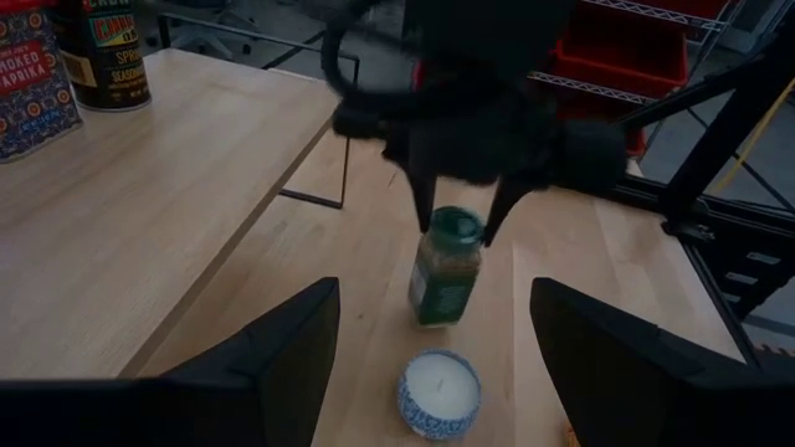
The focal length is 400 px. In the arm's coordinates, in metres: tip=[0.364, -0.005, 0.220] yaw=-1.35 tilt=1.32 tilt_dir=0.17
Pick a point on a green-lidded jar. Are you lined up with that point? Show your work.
Green-lidded jar: pixel (449, 252)
Going straight down, the gripper lands at: (388, 431)
Offset right in the picture ≈ 0.047 m
Offset up in the picture ≈ 0.160 m
Picture right, in the arm's axes = (cos(yaw), sin(yaw)) = (cos(-1.35), sin(-1.35)) = (0.219, -0.976)
Picture up, in the arm's axes = (-sin(yaw), cos(yaw)) = (0.976, 0.219)
Move = offset right × picture right + offset up × picture up = 0.047 × (0.219, -0.976) + 0.160 × (0.976, 0.219) = (0.166, -0.011) m
Goal = tip + move = (0.364, -0.005) + (0.166, -0.011) = (0.530, -0.016) m
Length of the move = √(0.166² + (-0.011)²) = 0.166 m
Lined up (within 0.02 m)? 0.166 ≥ 0.02, so no
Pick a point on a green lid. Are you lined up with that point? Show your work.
Green lid: pixel (456, 225)
Going straight down, the gripper lands at: (388, 431)
Offset right in the picture ≈ 0.051 m
Offset up in the picture ≈ 0.176 m
Picture right, in the arm's axes = (cos(yaw), sin(yaw)) = (cos(-1.35), sin(-1.35)) = (0.219, -0.976)
Picture up, in the arm's axes = (-sin(yaw), cos(yaw)) = (0.976, 0.219)
Move = offset right × picture right + offset up × picture up = 0.051 × (0.219, -0.976) + 0.176 × (0.976, 0.219) = (0.183, -0.011) m
Goal = tip + move = (0.364, -0.005) + (0.183, -0.011) = (0.547, -0.016) m
Length of the move = √(0.183² + (-0.011)²) = 0.183 m
Lined up (within 0.02 m)? 0.183 ≥ 0.02, so no
